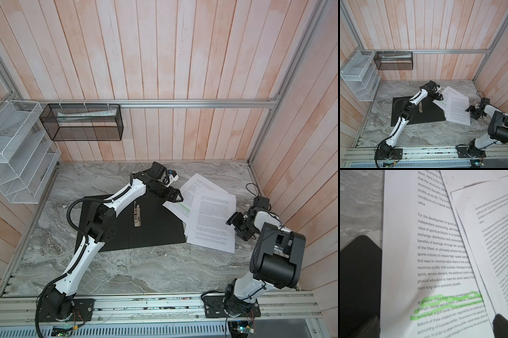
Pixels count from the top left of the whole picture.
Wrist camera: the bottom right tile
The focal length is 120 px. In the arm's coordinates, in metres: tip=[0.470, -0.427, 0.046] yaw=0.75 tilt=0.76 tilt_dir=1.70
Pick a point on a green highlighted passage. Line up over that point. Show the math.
Green highlighted passage: at (444, 304)
Going straight down, the gripper lands at: (420, 312)
Offset right in the picture ~ 0.029 m
Offset up in the picture ~ 0.003 m
Picture right, in the arm's axes = (cos(yaw), sin(yaw)) = (cos(0.75), sin(0.75)) = (0.732, 0.682)
Picture up, in the arm's axes = (-sin(yaw), cos(yaw)) = (-0.682, 0.732)
Move = offset right * picture right + offset up * picture up = 0.029 * (0.732, 0.682) + 0.003 * (-0.682, 0.732) = (0.019, 0.022) m
Goal = tip + move = (0.470, -0.427) + (0.019, 0.022) = (0.489, -0.405) m
Distance to move = sqrt(0.019**2 + 0.022**2) = 0.029 m
Lined up before the move (within 0.02 m)? 0.029 >= 0.02, so no
